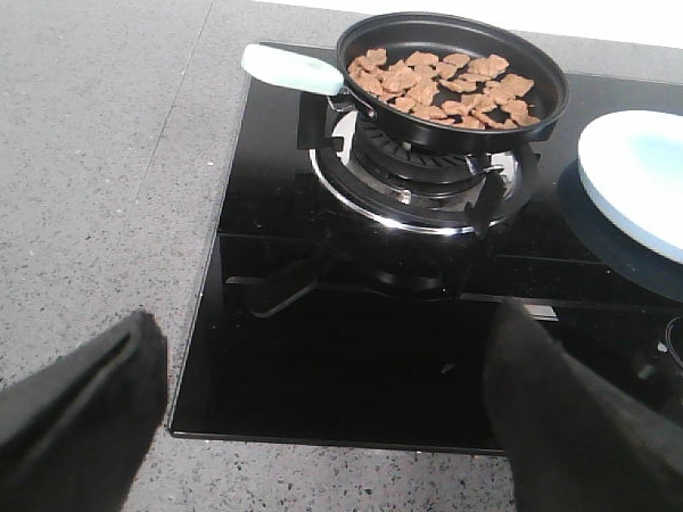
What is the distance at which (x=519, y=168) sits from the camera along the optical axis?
0.45m

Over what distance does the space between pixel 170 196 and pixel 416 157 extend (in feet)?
0.59

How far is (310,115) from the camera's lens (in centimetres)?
39.4

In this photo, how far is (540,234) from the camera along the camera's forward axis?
16.14 inches

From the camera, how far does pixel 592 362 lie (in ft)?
1.09

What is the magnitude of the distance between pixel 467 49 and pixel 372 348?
266 mm

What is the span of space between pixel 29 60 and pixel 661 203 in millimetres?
550

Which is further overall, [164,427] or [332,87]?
[332,87]

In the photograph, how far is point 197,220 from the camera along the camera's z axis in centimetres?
38.7

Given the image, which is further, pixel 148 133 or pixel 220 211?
pixel 148 133

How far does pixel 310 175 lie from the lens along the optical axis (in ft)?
1.40

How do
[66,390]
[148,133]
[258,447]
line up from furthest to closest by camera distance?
1. [148,133]
2. [258,447]
3. [66,390]

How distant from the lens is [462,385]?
12.54 inches

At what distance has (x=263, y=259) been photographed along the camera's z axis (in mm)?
365

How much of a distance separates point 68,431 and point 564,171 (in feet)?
1.51

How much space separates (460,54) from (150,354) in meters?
0.41

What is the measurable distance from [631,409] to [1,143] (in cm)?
46.0

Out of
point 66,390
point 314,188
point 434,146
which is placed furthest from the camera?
point 314,188

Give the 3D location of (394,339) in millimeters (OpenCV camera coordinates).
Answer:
(31, 50, 334)

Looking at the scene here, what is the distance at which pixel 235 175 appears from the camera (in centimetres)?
41.8

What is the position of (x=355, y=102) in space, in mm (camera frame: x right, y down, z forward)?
(9, -99, 357)

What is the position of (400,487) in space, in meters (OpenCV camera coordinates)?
(0.029, 0.113, 0.279)

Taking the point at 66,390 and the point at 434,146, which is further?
the point at 434,146
